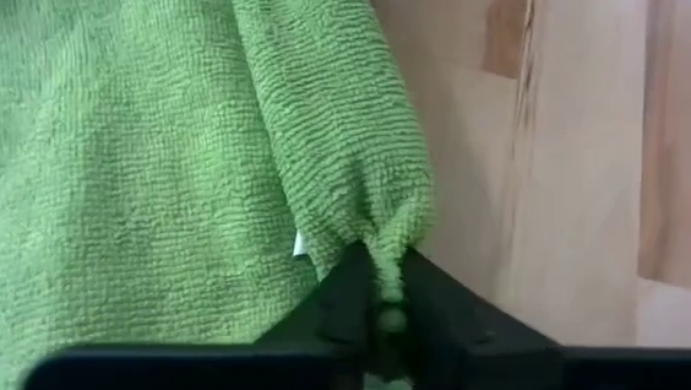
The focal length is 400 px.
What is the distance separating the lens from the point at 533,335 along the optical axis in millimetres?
61

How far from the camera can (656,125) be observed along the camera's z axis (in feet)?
0.39

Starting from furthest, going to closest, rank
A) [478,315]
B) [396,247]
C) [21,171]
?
[21,171]
[396,247]
[478,315]

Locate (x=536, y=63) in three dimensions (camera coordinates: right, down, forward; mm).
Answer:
(60, -42, 123)

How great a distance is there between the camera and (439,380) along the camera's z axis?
0.222ft

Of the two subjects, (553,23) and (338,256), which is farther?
(553,23)

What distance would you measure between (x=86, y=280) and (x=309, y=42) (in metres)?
0.09

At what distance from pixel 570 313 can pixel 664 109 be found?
70mm

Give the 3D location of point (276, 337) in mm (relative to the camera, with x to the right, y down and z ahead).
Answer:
(-11, 22, 60)

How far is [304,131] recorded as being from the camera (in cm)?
10.6

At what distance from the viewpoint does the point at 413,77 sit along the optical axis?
12.2 cm

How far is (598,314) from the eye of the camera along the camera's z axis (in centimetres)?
10.6

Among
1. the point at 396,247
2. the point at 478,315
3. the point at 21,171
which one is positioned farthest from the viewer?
the point at 21,171

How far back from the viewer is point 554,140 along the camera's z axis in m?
0.12

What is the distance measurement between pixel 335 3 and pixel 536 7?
68 mm

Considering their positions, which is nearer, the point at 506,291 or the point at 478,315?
the point at 478,315

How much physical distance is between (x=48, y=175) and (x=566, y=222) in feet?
0.50

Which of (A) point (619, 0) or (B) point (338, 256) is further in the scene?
(A) point (619, 0)

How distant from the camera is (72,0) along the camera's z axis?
133 millimetres

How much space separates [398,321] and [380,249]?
1.8 cm

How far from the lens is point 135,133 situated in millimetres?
120

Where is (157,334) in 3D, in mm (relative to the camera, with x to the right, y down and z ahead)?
(-49, 37, 104)

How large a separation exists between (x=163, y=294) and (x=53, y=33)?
0.10 meters
